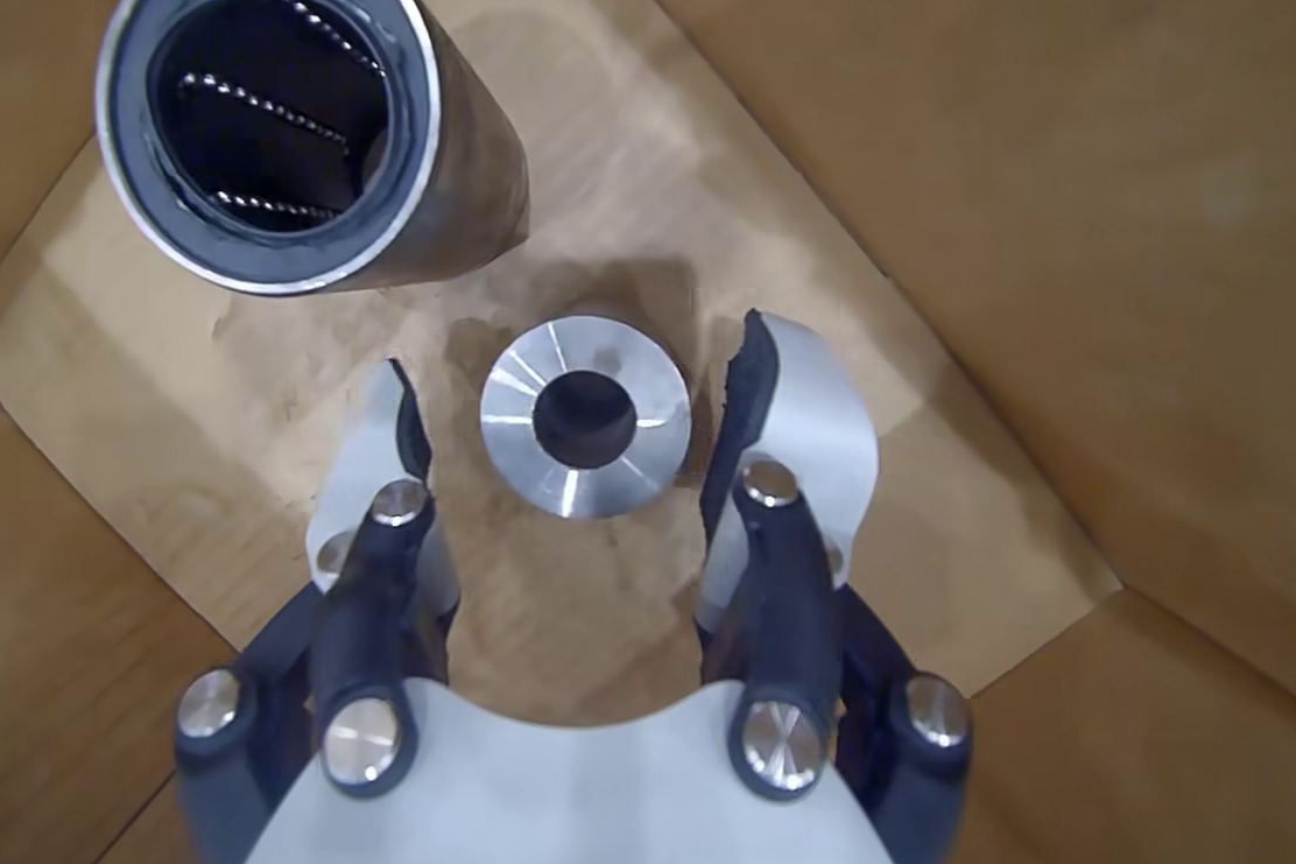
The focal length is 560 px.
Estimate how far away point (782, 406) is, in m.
0.084
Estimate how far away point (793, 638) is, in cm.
6.5
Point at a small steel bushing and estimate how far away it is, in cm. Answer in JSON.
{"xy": [584, 434], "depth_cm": 10.6}
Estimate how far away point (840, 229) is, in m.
0.135
